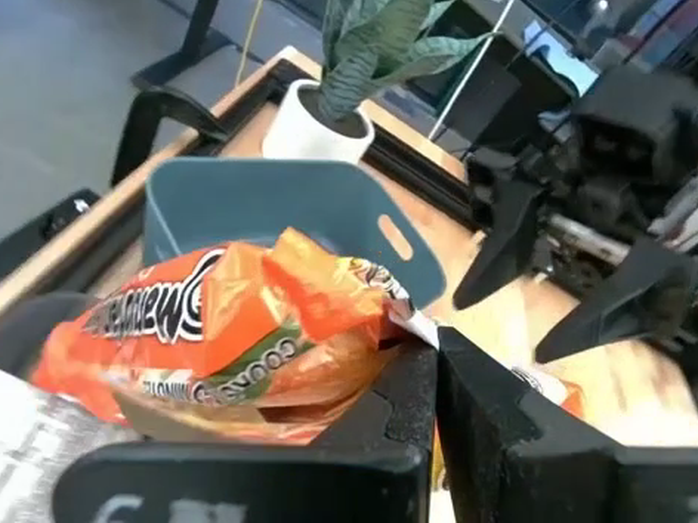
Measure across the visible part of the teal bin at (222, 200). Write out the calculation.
Actual span ≈ 21.3 cm
Opposite edges: (147, 199), (424, 241)
Span in the image = √((424 − 147)² + (241 − 199)²) = 280 px
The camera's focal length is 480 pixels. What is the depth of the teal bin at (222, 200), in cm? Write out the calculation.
Distance = focal length × actual span ÷ span in the image = 480 × 21.3 ÷ 280 = 36.5 cm
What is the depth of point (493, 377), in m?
0.078
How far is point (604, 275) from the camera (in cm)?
28.0
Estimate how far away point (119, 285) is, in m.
0.305
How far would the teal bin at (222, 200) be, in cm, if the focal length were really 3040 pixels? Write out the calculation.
Distance = focal length × actual span ÷ span in the image = 3040 × 21.3 ÷ 280 = 231.3 cm
